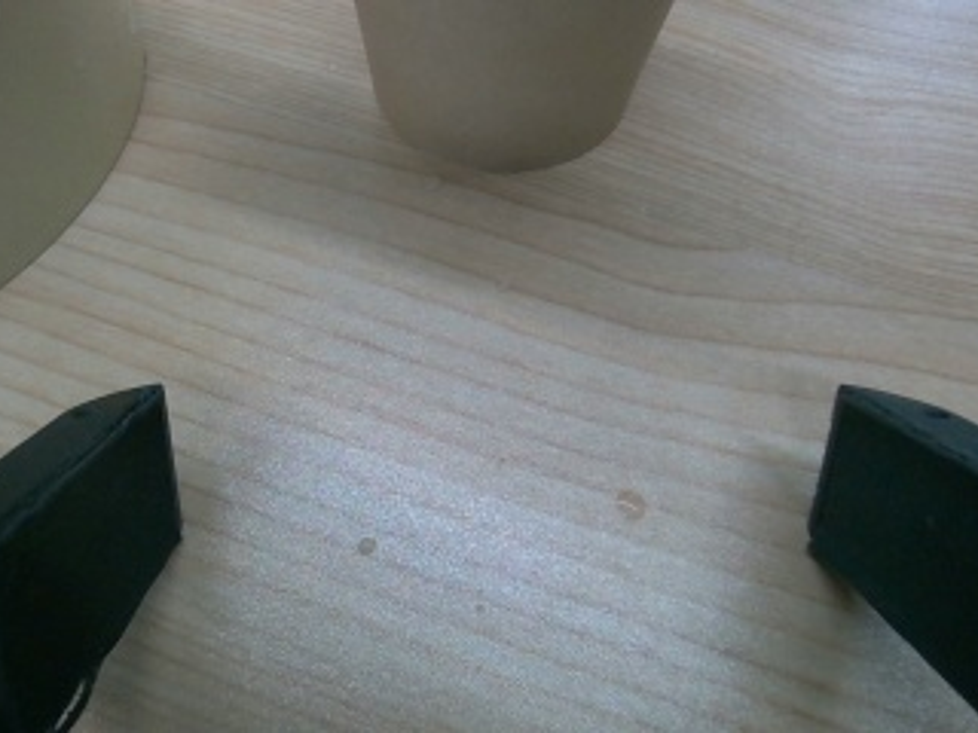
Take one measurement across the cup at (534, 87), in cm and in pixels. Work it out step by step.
True size ≈ 4.7 cm
Edge pixels: (374, 87), (634, 87)
Apparent size = 634 - 374 = 260 px
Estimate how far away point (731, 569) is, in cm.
9.4
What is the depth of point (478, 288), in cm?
11.5
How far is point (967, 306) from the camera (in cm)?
11.3
